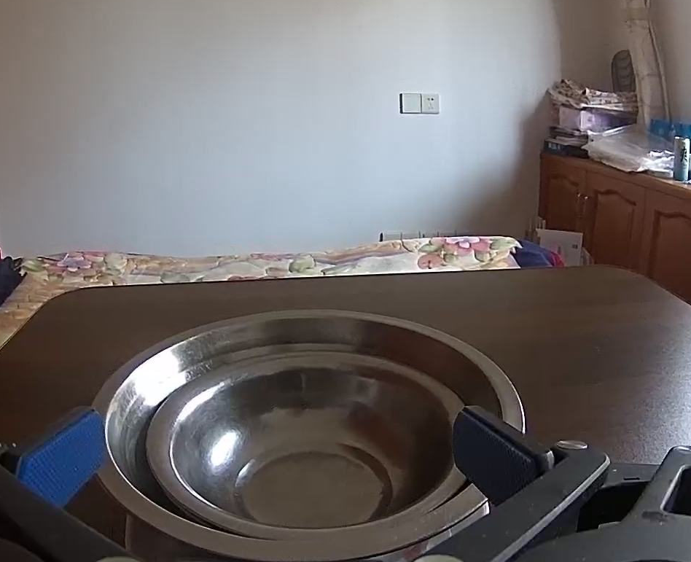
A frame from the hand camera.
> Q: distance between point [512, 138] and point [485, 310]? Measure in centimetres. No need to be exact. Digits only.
201
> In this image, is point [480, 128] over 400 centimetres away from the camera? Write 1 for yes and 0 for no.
0
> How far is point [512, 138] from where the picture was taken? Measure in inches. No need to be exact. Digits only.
91
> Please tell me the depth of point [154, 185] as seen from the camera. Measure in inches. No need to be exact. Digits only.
84
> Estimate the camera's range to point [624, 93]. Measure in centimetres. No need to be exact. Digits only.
201
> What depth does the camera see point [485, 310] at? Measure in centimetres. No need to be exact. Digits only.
50
